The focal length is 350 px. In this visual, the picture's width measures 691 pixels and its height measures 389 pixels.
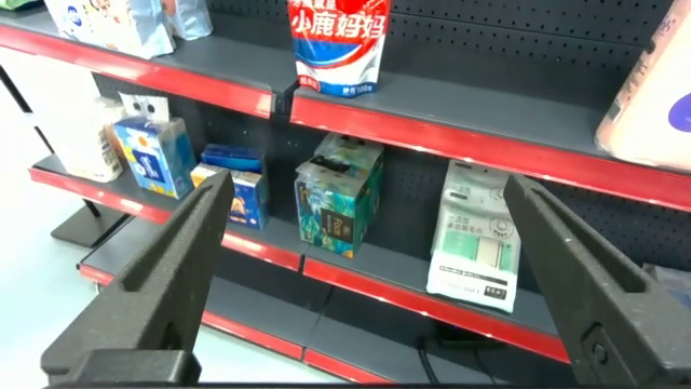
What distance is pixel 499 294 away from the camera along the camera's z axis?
703 millimetres

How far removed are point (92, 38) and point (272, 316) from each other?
78.5 centimetres

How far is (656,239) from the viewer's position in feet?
2.536

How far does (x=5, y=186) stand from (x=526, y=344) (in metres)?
2.074

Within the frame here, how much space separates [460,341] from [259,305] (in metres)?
0.595

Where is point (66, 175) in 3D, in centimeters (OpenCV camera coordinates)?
(-75.4, -6.8, 93.7)

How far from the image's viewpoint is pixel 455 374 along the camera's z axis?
38.00 inches

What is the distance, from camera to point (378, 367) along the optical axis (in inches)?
37.63

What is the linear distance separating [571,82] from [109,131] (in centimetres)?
101.3

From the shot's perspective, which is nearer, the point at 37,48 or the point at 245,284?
the point at 37,48

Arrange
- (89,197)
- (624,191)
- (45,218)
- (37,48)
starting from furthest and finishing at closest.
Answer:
(45,218) → (89,197) → (37,48) → (624,191)

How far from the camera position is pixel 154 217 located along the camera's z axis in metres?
0.867

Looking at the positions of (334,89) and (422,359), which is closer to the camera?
(334,89)

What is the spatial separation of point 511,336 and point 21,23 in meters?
1.116

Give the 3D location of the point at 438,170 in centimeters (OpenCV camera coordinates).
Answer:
(21.4, -7.2, 83.1)

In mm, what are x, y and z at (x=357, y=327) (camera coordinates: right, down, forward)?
(29, 370, 1030)

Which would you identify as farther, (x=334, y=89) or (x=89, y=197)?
(x=89, y=197)

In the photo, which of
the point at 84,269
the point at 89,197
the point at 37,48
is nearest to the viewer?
the point at 37,48

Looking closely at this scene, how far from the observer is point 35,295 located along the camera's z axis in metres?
1.205

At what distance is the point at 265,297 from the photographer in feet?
3.533

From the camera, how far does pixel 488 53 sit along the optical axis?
0.665 metres

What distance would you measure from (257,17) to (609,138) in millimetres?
690

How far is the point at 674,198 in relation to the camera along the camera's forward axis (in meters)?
0.427
